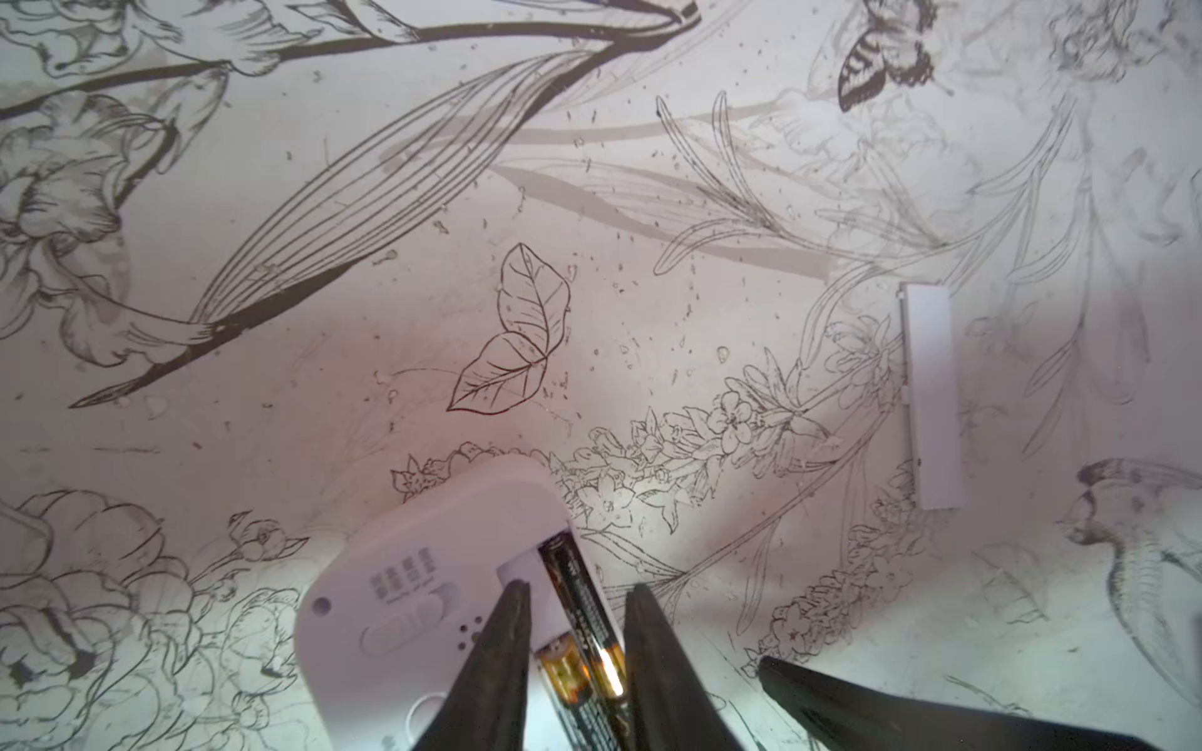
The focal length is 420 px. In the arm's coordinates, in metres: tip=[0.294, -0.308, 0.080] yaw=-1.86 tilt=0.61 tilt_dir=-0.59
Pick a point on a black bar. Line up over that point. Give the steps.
Black bar: pixel (912, 711)
Spot straight below the gripper: (563, 569)
Error right in the image ≈ 0.085 m
Error up in the image ≈ -0.030 m
Image right, in the arm's axes = (cos(yaw), sin(yaw)) = (cos(-1.86), sin(-1.86)) = (-0.285, -0.958)
Image up, in the arm's axes = (-sin(yaw), cos(yaw)) = (0.958, -0.285)
Move = error right × image right + error up × image up = 0.085 × (-0.285, -0.958) + (-0.030) × (0.958, -0.285) = (-0.053, -0.073) m
Target = tip + move = (0.294, -0.308) + (-0.053, -0.073) = (0.241, -0.381) m
Distance to move = √((-0.053)² + (-0.073)²) = 0.090 m
Lined up before the move (within 0.02 m)? 0.090 ≥ 0.02, so no
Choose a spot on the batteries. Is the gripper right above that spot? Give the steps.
Batteries: pixel (577, 608)
Spot straight below the gripper: (563, 569)
Error right in the image ≈ 0.004 m
Error up in the image ≈ -0.010 m
Image right, in the arm's axes = (cos(yaw), sin(yaw)) = (cos(-1.86), sin(-1.86)) = (-0.285, -0.958)
Image up, in the arm's axes = (-sin(yaw), cos(yaw)) = (0.958, -0.285)
Move = error right × image right + error up × image up = 0.004 × (-0.285, -0.958) + (-0.010) × (0.958, -0.285) = (-0.011, -0.001) m
Target = tip + move = (0.294, -0.308) + (-0.011, -0.001) = (0.283, -0.309) m
Distance to move = √((-0.011)² + (-0.001)²) = 0.011 m
Lined up (within 0.02 m)? 0.011 < 0.02, so yes
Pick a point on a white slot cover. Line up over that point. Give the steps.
White slot cover: pixel (931, 395)
Spot straight below the gripper: (563, 569)
Error right in the image ≈ 0.177 m
Error up in the image ≈ 0.049 m
Image right, in the arm's axes = (cos(yaw), sin(yaw)) = (cos(-1.86), sin(-1.86)) = (-0.285, -0.958)
Image up, in the arm's axes = (-sin(yaw), cos(yaw)) = (0.958, -0.285)
Move = error right × image right + error up × image up = 0.177 × (-0.285, -0.958) + 0.049 × (0.958, -0.285) = (-0.004, -0.184) m
Target = tip + move = (0.294, -0.308) + (-0.004, -0.184) = (0.290, -0.492) m
Distance to move = √((-0.004)² + (-0.184)²) = 0.184 m
Lined up before the move (within 0.02 m)? 0.184 ≥ 0.02, so no
